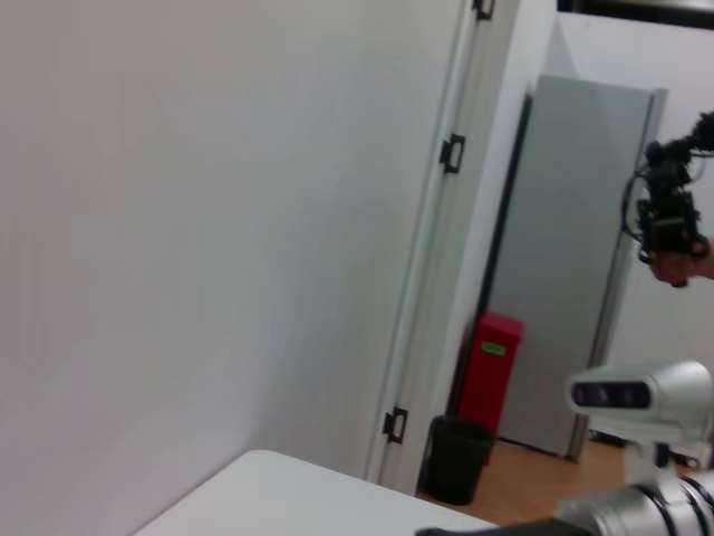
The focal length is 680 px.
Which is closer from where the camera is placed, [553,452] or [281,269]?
[281,269]

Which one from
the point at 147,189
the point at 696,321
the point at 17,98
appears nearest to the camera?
the point at 17,98

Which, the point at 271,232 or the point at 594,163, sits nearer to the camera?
the point at 271,232

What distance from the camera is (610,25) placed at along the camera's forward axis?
118.87 inches

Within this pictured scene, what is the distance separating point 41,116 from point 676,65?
3.167m

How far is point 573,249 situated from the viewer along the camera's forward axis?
2.749 metres

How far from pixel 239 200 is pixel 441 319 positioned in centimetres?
157.7

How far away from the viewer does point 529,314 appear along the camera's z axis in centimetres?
281.0

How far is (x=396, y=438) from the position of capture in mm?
2181

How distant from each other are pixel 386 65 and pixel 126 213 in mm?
549

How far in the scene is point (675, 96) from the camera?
2998mm

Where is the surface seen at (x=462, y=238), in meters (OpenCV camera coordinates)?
(0.343, -0.104, 2.063)

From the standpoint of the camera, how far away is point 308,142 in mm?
712

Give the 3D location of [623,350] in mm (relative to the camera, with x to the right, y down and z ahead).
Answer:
(1239, 351, 3111)

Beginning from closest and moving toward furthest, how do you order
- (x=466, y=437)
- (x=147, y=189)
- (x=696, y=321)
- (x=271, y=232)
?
(x=147, y=189) → (x=271, y=232) → (x=466, y=437) → (x=696, y=321)

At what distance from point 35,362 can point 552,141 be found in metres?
2.597

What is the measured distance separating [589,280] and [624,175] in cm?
43.1

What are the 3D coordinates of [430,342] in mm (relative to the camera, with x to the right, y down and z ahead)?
(252, 217, 2123)

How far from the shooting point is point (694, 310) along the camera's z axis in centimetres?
304.3

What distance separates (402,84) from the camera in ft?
3.241

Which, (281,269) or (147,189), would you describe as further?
(281,269)

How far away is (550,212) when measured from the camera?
9.024 ft

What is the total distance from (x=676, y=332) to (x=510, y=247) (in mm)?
920
